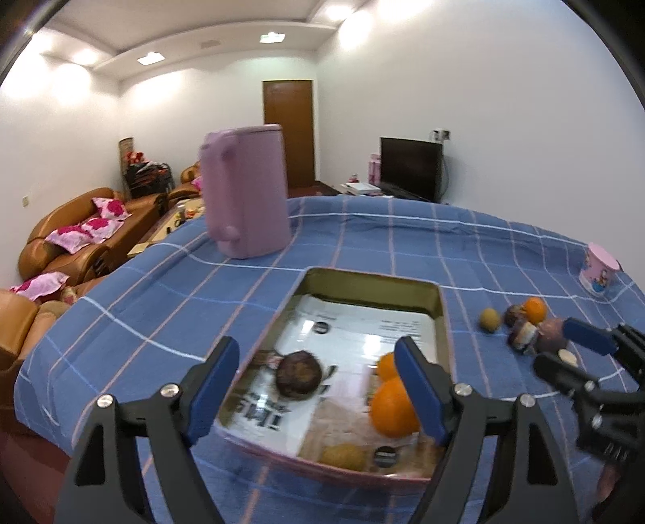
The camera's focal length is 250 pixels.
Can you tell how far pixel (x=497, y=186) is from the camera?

Around 110.0 cm

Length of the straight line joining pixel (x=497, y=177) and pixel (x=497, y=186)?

Around 5.5 cm

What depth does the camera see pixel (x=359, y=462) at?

Around 12.3 cm

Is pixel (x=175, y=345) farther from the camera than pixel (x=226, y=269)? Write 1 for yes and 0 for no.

0

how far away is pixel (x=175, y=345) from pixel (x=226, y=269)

Around 16.3 cm

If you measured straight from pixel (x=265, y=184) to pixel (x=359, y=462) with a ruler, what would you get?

Around 37.3 cm

